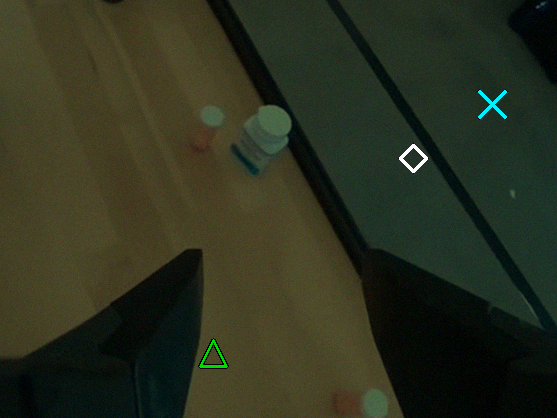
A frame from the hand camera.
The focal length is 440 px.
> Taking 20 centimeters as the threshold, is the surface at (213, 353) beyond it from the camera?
Yes
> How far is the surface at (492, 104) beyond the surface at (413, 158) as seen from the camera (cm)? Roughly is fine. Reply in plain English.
Depth-wise, the surface at (492, 104) exceeds the surface at (413, 158) by 36 centimeters.
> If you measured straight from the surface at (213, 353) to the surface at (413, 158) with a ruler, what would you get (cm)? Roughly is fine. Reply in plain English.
The 3D distance between the surface at (213, 353) and the surface at (413, 158) comes to 159 centimeters.
